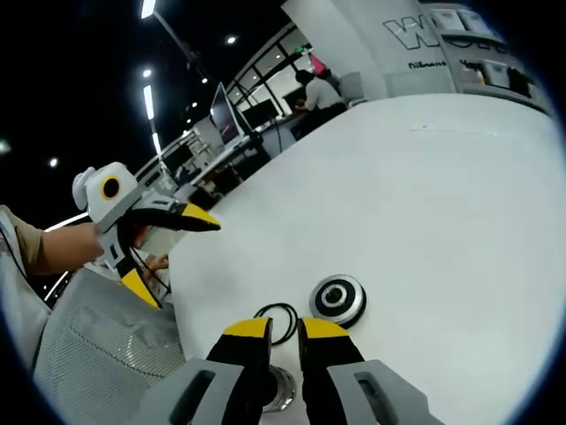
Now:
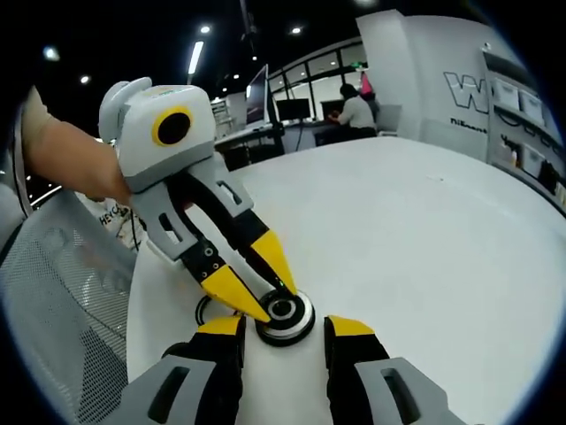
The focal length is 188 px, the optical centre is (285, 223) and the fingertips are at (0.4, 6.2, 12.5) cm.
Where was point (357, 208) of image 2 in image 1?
[357, 184]
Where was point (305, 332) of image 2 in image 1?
[359, 313]
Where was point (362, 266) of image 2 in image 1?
[381, 235]
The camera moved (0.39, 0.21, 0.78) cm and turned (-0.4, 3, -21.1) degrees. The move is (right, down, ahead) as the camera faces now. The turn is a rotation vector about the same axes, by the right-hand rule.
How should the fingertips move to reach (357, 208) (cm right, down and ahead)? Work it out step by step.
Match in image 1: (357, 184)
Lens distortion: small
Without the rotation = (357, 184) rotated by (0.4, -3, 21.1) degrees = (355, 210)
Shift in x = 355 - 357 = -2 px, too small to triangulate
Depth by eye ≈ 25.9 cm
Right of the camera ≈ 10.5 cm
Down from the camera ≈ -2.3 cm
Offset = (right, down, depth) - fingertips = (10.5, -2.3, 25.9) - (0.4, 6.2, 12.5) = (10.1, -8.5, 13.4) cm
Between the fingers? no
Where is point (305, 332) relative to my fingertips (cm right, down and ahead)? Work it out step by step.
Match in image 1: (359, 313)
Lens distortion: too large to triangulate
Depth by eye ≈ 11.0 cm
Right of the camera ≈ 1.3 cm
Down from the camera ≈ 7.2 cm
Offset = (right, down, depth) - fingertips = (1.3, 7.2, 11.0) - (0.4, 6.2, 12.5) = (0.9, 1.0, -1.5) cm
Between the fingers? maybe
